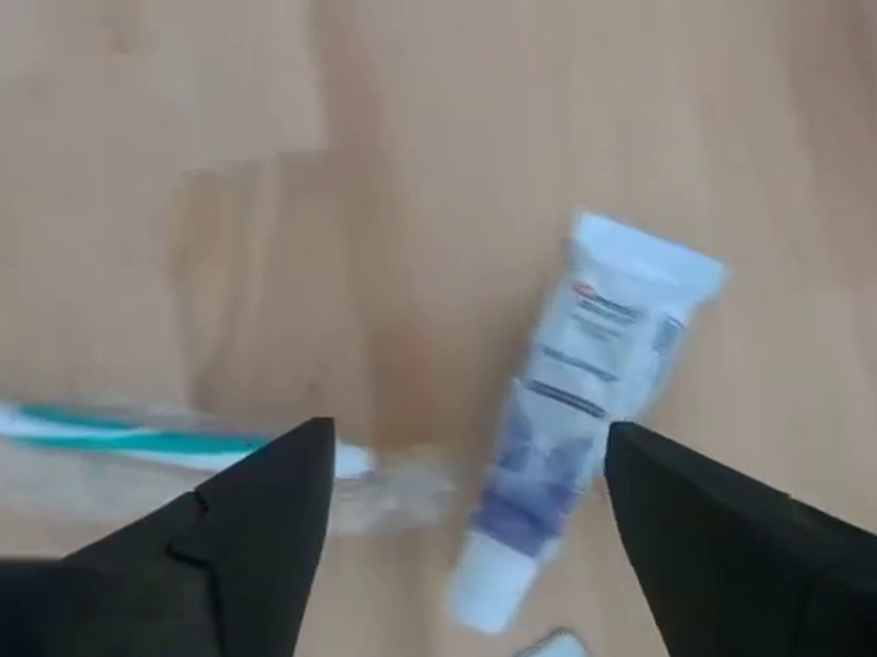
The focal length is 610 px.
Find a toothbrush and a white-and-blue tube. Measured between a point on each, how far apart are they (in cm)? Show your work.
Toothbrush: at (56, 432), depth ≈ 14.4 cm
White-and-blue tube: at (581, 410), depth ≈ 13.3 cm
Offset in the image plane ≈ 12.3 cm
Depth offset = 14.4 - 13.3 = 1.1 cm
Straight-line distance = √(offset in the image plane² + depth offset²) = √(12.3² + 1.1²) = 12.3 cm
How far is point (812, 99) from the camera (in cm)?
15.2
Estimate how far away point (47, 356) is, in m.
0.15
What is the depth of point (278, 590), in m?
0.08
